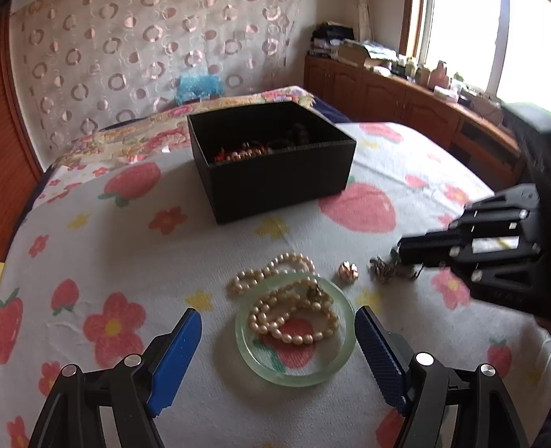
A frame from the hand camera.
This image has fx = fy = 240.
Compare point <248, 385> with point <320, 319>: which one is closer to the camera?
point <248, 385>
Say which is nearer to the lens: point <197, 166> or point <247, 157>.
point <247, 157>
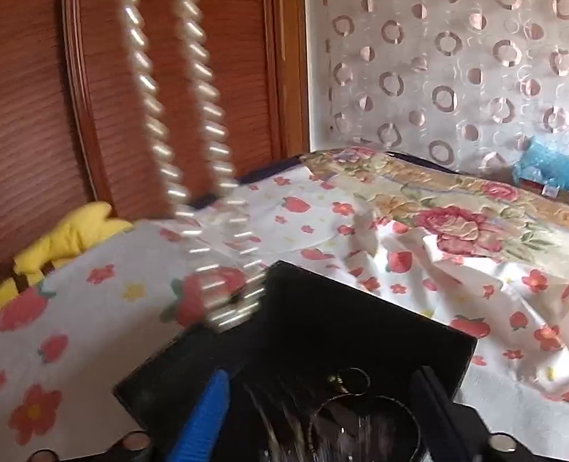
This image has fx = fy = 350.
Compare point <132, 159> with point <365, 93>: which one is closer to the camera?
point <132, 159>
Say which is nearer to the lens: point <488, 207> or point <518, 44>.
point <488, 207>
